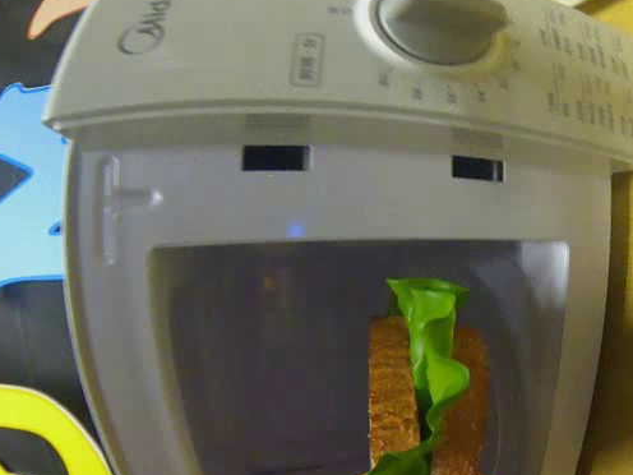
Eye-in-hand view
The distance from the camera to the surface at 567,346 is 17.0 cm.
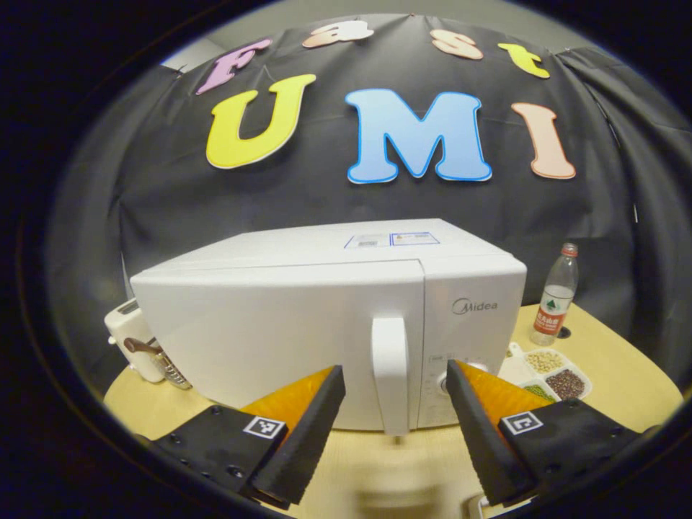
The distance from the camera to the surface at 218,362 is 20.1 cm.
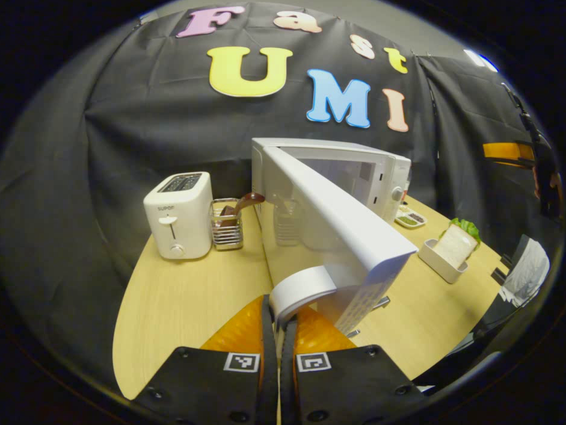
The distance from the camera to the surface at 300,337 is 8.2 cm.
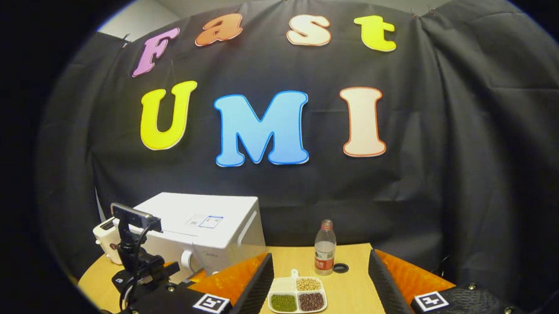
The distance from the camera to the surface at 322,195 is 65.3 cm.
